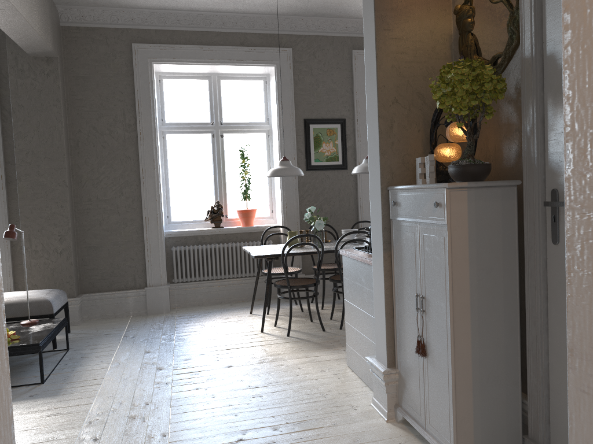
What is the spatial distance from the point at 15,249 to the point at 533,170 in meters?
5.21

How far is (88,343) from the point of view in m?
4.64

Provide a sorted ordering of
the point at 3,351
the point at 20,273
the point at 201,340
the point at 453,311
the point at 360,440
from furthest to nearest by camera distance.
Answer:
the point at 20,273, the point at 201,340, the point at 360,440, the point at 453,311, the point at 3,351

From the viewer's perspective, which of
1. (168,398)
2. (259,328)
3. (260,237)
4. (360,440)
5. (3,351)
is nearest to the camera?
(3,351)

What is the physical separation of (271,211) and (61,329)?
2.88 m

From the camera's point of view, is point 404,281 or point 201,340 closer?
point 404,281

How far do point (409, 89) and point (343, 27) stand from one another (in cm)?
371

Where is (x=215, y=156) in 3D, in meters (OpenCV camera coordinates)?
(-1.26, -0.79, 6.24)

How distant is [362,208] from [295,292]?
1.32 m

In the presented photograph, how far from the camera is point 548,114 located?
2.11 metres

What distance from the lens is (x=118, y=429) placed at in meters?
2.86

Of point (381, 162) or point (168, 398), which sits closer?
point (381, 162)

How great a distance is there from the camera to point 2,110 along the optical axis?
5282 mm

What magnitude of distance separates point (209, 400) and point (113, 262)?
9.66 ft

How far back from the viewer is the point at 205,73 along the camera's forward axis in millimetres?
6135

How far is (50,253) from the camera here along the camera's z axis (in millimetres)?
5273

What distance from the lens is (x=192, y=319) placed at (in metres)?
5.39

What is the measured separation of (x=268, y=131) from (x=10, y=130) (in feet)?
9.18

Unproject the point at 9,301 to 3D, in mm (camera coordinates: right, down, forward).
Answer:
(-2670, 688, 4431)

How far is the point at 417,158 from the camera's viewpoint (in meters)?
2.65

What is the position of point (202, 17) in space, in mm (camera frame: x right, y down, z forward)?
(-1287, -2273, 5678)

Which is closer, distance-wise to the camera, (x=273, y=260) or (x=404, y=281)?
(x=404, y=281)

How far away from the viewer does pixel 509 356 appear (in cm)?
228
